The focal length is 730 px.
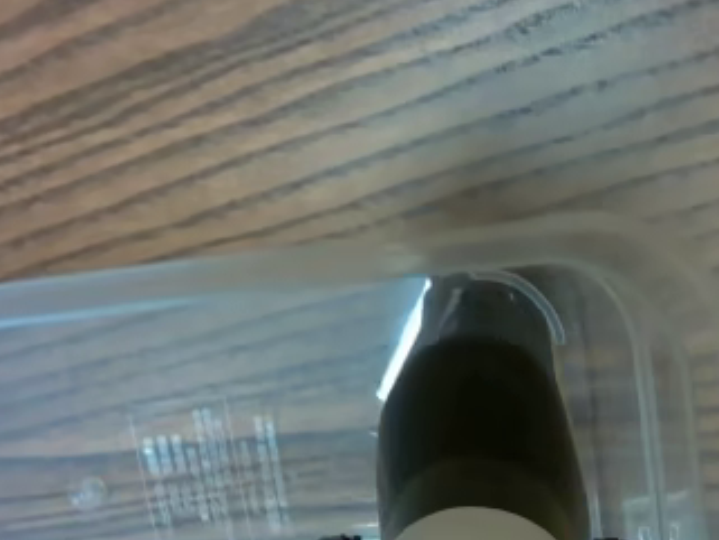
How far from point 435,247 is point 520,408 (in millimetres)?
87

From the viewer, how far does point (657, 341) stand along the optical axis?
183 mm

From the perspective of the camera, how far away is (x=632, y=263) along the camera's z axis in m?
0.182

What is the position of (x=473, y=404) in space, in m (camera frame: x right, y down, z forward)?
(0.018, 0.021, 0.109)

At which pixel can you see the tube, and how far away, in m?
[471, 453], 0.097 m

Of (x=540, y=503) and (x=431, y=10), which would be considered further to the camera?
(x=431, y=10)

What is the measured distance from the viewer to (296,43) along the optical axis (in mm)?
196

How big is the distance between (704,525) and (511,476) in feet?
0.414

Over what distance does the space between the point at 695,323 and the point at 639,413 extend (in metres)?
0.028

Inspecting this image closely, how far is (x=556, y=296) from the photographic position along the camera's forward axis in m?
0.188

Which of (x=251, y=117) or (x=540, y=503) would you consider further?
(x=251, y=117)

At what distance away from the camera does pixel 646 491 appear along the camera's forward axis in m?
0.188

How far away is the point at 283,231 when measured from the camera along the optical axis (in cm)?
20.2

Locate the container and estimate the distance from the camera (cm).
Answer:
[711, 431], 18.3 cm

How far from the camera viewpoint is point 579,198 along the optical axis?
18.4 cm

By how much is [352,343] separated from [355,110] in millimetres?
62

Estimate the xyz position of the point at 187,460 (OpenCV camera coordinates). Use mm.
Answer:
(-49, 55, 215)

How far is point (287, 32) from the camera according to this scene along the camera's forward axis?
0.196m

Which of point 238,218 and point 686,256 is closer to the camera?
point 686,256
